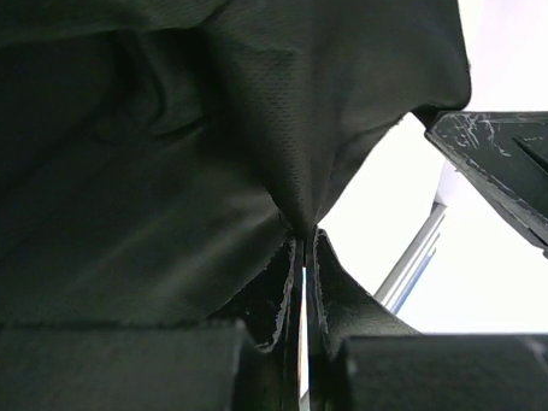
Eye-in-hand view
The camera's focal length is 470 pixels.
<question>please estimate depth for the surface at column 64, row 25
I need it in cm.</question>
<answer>roughly 7.9cm</answer>
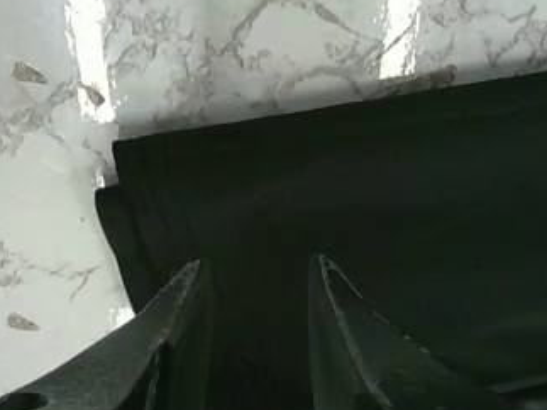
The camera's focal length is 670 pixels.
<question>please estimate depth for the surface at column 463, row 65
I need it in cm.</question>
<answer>roughly 18.5cm</answer>
